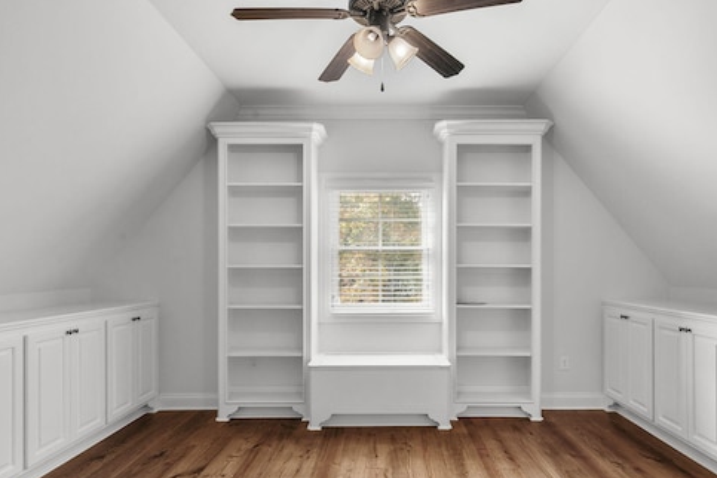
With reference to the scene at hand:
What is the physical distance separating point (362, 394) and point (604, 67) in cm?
272

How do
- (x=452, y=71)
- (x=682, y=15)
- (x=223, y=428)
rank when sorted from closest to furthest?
(x=682, y=15), (x=452, y=71), (x=223, y=428)

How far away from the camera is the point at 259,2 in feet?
9.00

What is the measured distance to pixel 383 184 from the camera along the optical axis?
426cm

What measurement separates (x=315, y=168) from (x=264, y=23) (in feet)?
4.44

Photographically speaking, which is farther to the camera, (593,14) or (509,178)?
(509,178)

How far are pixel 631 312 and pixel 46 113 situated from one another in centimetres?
392

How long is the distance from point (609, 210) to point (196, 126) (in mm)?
3431

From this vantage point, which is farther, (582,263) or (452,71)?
(582,263)

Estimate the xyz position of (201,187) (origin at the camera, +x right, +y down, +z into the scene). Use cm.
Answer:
(-134, -43, 434)

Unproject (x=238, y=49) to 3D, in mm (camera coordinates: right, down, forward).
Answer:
(-761, -1206, 3290)

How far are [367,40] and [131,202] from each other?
8.02ft

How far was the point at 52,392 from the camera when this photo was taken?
2.98m

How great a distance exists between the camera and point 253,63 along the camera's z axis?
3494 mm

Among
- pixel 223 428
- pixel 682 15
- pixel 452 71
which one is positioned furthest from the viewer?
pixel 223 428

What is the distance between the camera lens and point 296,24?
9.72 feet

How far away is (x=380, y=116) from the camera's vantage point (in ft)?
14.0

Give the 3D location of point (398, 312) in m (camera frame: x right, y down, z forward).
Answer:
(0.35, 0.63, 4.18)

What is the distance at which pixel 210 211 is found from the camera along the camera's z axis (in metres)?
4.33

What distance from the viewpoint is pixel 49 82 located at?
247cm

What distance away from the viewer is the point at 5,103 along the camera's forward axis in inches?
91.7

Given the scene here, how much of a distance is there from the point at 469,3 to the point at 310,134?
2039 millimetres

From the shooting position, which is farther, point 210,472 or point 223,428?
point 223,428
